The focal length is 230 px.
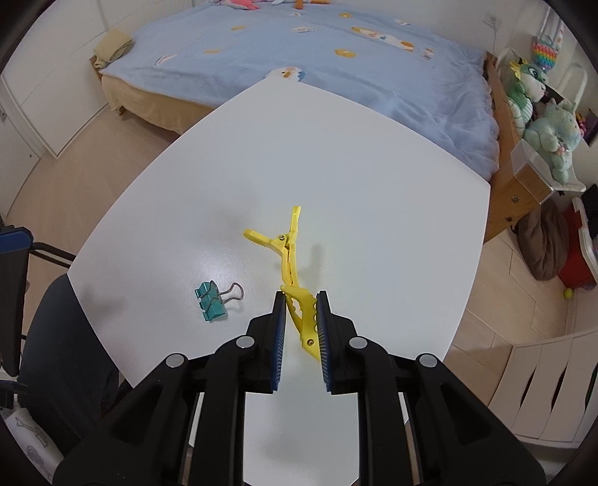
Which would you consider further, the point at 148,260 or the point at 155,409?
the point at 148,260

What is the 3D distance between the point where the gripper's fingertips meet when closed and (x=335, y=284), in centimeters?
4.3

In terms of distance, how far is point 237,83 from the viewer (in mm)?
387

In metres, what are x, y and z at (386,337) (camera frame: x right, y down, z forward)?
(0.063, 0.068, 0.148)

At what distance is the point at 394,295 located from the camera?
0.160 meters

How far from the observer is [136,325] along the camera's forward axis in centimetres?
14.7

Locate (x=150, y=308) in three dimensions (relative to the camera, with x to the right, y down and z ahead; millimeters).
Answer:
(-121, 54, 153)

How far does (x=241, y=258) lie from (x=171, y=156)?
0.152 m

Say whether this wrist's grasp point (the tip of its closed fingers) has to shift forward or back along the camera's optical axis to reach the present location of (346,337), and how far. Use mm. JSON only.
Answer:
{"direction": "back", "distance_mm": 43}

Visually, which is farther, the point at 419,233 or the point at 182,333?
the point at 419,233

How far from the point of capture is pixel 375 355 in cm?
7.1

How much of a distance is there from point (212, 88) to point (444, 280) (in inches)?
21.86

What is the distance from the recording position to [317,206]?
0.188m

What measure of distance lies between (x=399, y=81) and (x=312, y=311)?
57.2cm

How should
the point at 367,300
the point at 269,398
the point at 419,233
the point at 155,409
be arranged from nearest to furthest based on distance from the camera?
the point at 155,409
the point at 269,398
the point at 367,300
the point at 419,233

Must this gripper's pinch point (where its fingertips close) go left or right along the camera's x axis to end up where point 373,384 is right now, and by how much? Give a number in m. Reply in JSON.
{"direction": "right", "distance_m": 0.022}

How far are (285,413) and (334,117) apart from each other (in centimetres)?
28.7

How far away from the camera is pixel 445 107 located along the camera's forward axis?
37.2 cm

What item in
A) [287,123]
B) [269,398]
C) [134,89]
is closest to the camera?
[269,398]

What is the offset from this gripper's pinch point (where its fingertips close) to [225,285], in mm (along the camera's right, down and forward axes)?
(-55, -4, 33)

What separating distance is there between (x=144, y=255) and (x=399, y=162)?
26.1cm

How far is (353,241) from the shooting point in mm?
176

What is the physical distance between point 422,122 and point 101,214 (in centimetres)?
118.8

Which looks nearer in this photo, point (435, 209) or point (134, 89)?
point (435, 209)

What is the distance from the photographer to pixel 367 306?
6.18 inches

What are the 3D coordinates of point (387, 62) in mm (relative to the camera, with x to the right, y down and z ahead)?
(256, -522, 479)

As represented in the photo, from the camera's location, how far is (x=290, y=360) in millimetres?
142
